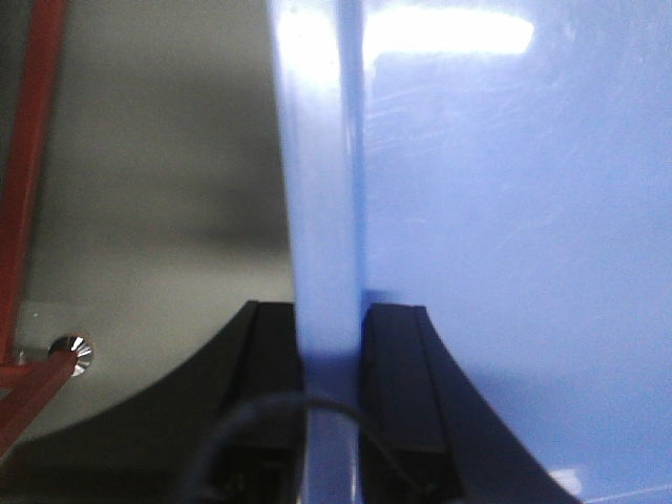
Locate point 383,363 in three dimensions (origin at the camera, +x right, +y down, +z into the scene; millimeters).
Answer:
(10, 23, 89)

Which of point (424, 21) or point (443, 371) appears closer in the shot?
point (443, 371)

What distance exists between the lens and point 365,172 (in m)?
0.134

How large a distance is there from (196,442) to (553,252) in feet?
0.364

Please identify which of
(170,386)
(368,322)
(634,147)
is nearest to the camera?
(170,386)

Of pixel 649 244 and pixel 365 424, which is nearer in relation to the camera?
pixel 365 424

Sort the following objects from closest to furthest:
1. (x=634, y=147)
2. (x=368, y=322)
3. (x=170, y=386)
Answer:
(x=170, y=386) → (x=368, y=322) → (x=634, y=147)

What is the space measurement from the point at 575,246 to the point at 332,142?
89mm

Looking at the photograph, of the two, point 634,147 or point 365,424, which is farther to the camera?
point 634,147

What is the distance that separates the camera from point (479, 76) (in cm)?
12.5

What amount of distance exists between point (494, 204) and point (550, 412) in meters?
0.072

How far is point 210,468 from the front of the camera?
65 millimetres

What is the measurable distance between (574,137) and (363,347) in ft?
0.258

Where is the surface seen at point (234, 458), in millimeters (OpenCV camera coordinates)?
(-12, 31, 71)

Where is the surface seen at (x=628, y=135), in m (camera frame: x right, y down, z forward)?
(0.077, -0.023, 0.132)

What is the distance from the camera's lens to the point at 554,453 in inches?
6.55

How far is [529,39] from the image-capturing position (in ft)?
0.403

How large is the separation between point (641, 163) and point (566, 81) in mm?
31

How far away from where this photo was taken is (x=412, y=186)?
5.23 inches

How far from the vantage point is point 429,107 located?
0.126m

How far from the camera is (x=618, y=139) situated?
0.132 meters

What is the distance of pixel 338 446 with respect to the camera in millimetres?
107
